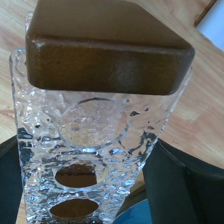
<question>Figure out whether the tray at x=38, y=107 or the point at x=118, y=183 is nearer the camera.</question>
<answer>the tray at x=38, y=107</answer>
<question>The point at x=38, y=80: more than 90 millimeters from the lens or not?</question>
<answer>nope</answer>
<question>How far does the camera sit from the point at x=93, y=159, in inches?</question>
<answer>about 4.1 inches</answer>
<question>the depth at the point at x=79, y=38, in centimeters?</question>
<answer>about 6.0 centimeters</answer>
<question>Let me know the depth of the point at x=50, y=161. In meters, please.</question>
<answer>about 0.100 meters</answer>
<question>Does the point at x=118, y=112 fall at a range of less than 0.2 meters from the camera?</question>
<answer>yep</answer>
